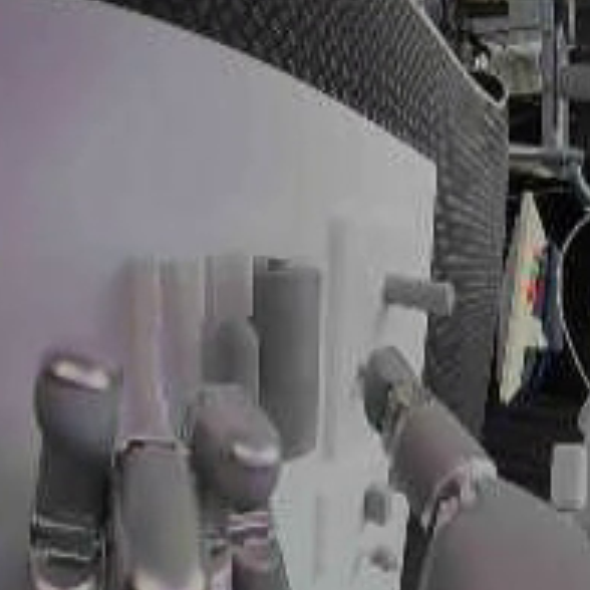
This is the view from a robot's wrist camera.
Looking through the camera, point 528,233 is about 1.24m away.
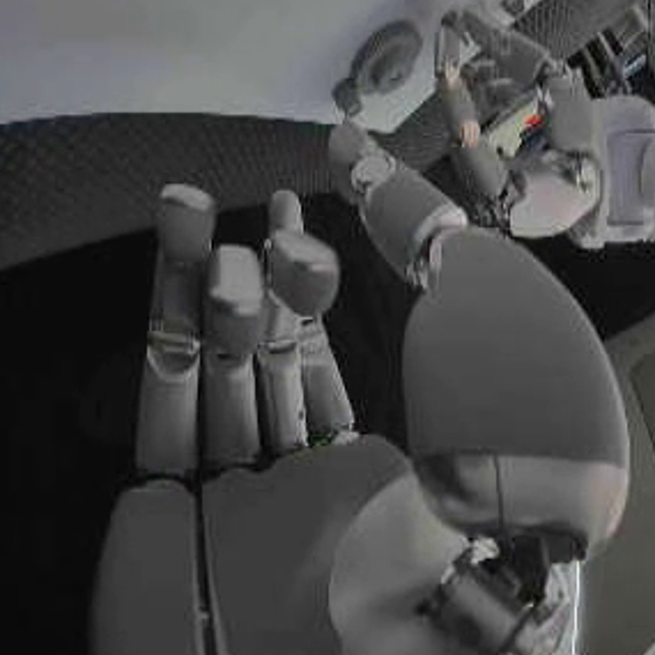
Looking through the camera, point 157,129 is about 0.16m away.
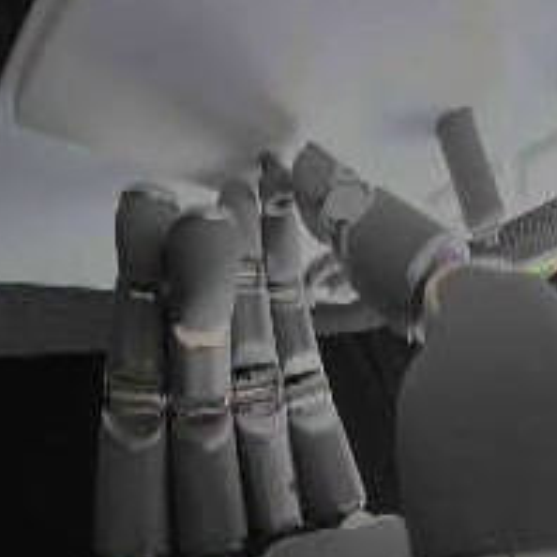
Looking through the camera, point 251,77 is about 0.10m away.
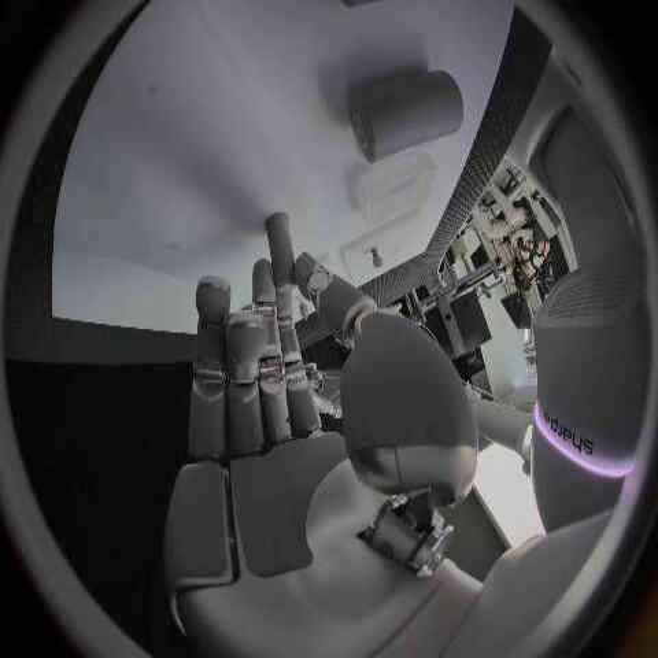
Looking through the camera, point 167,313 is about 0.16m away.
